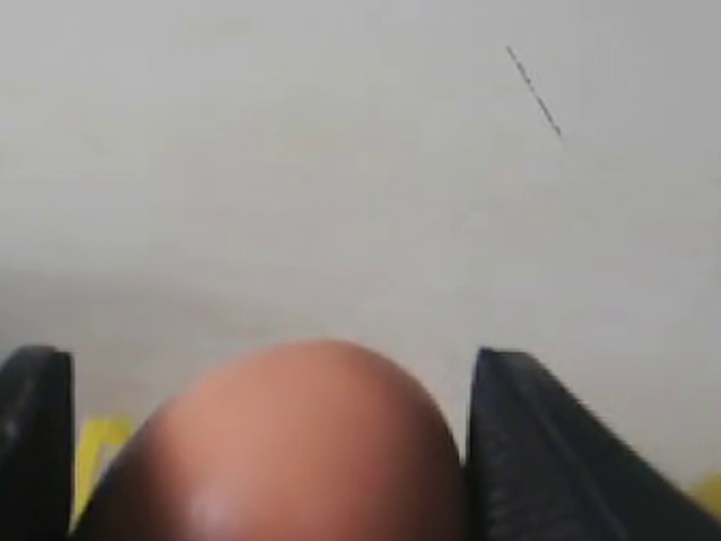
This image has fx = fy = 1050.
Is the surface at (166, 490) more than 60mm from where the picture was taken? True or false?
true
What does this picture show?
A blurry, rounded orange-brown object sits between two dark gripper fingers in front of a plain pale surface, with bits of yellow near the bottom corners.
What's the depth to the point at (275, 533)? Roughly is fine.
99mm, roughly.
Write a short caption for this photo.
A smooth, reddish-orange rounded object between dark gripper jaws against a pale background.
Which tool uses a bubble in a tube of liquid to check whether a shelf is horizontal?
A spirit level does this.
